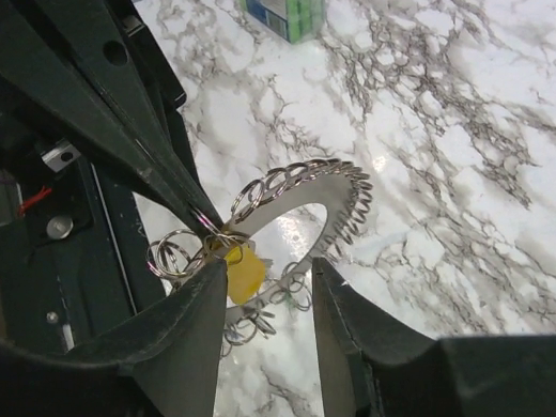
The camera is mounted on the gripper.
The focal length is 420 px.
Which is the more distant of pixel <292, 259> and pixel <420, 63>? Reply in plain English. The more distant is pixel <420, 63>.
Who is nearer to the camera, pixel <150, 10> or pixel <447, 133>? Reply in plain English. Looks like pixel <447, 133>.
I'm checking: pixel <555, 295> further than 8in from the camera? yes
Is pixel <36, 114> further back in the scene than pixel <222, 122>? no
